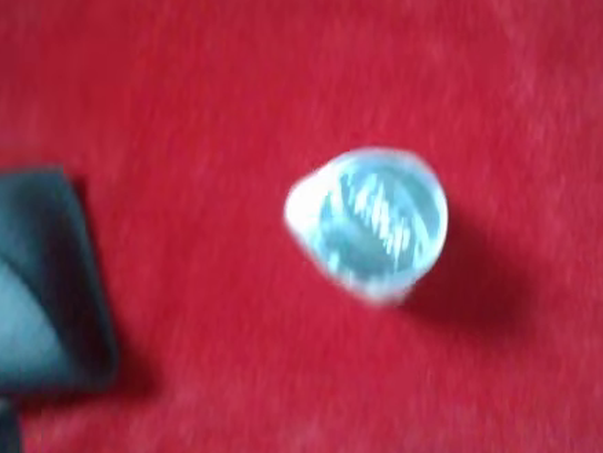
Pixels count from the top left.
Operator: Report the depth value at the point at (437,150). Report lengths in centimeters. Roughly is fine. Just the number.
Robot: 28
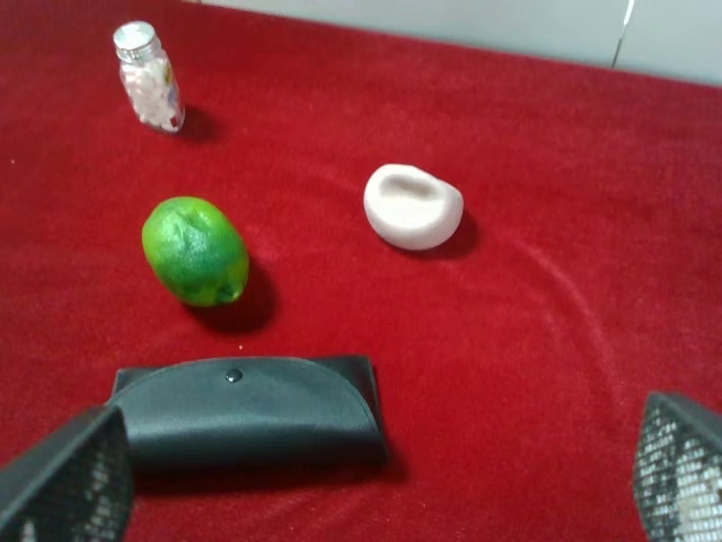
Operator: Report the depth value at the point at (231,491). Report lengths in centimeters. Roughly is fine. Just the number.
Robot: 41
